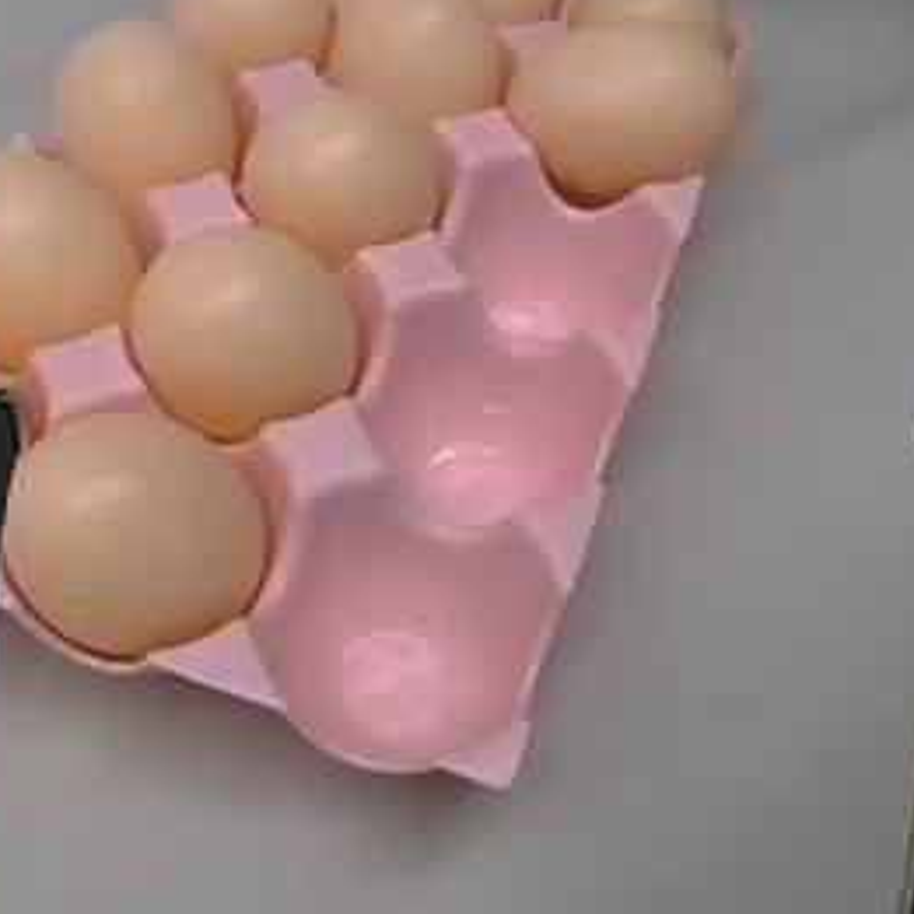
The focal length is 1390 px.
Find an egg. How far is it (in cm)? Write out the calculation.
Position in the image: (138, 530)
Edge pixels: (93, 418), (169, 647)
Size in the image = sqrt((169 - 93)^2 + (647 - 418)^2) = 241 px
Real size ≈ 3.7 cm
Depth = focal length * real size / size in the image = 1390 * 3.7 / 241 = 21.3 cm
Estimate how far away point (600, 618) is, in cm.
24.8
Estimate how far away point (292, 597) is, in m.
0.224
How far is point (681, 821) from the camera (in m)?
0.221
